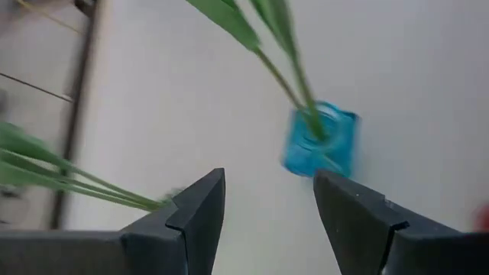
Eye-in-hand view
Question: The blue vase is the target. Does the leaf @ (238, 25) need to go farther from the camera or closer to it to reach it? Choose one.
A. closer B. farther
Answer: B

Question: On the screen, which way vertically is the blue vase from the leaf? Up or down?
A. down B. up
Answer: A

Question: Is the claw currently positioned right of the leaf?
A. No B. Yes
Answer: B

